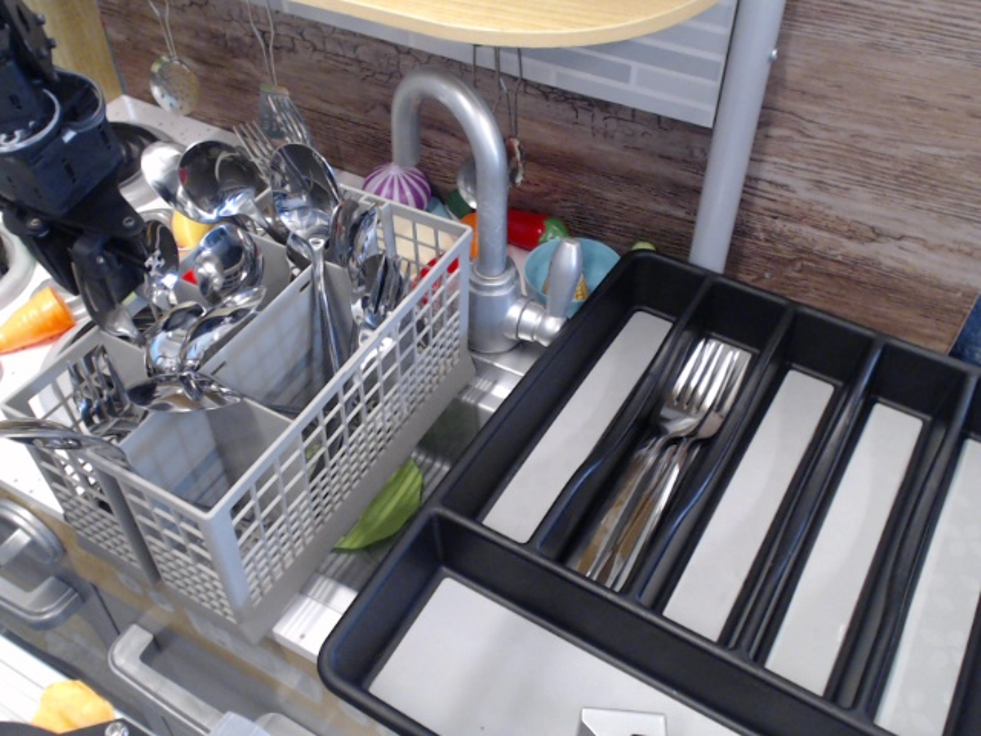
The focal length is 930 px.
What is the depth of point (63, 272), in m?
0.47
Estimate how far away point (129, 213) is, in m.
0.42
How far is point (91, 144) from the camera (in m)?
0.42
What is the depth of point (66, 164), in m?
0.41
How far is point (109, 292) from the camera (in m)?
0.46
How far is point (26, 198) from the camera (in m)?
0.42
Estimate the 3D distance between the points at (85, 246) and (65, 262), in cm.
5.0
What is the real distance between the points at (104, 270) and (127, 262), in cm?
1.4
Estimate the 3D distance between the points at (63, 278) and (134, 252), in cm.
6.8
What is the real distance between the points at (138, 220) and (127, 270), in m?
0.06
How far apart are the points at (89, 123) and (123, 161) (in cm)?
2.9
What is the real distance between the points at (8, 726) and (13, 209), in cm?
27.3
